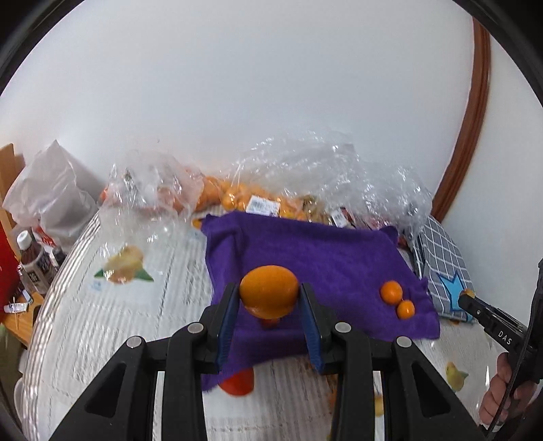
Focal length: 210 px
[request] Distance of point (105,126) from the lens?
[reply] 32.1 centimeters
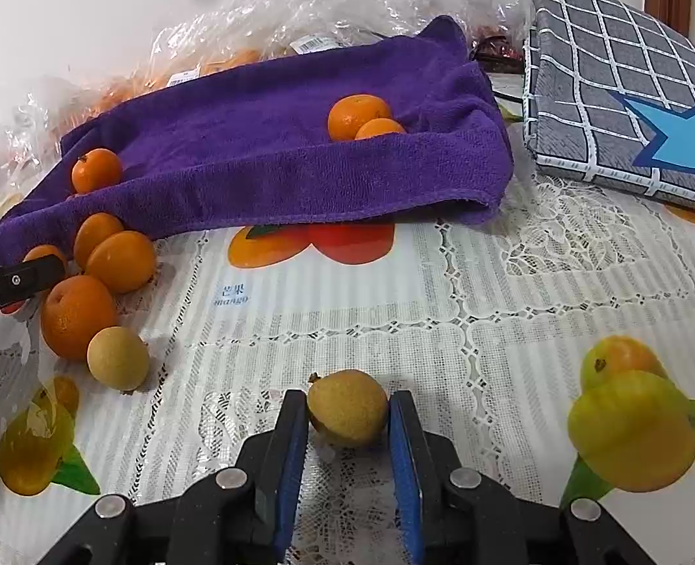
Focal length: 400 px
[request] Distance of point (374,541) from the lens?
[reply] 9.6 centimeters
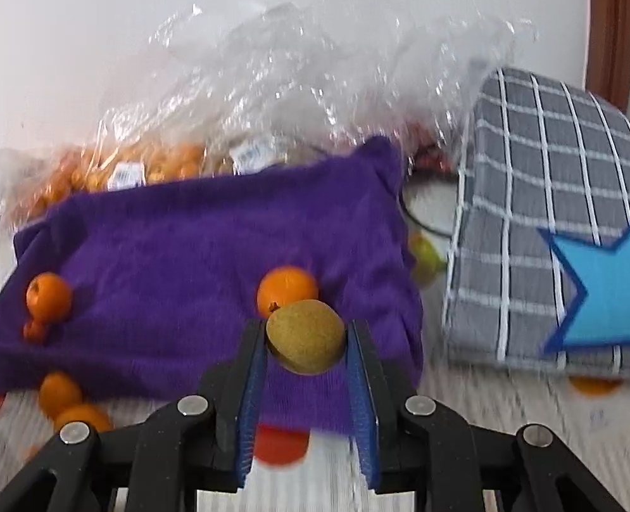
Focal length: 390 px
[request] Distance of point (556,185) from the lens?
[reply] 28.3 centimeters
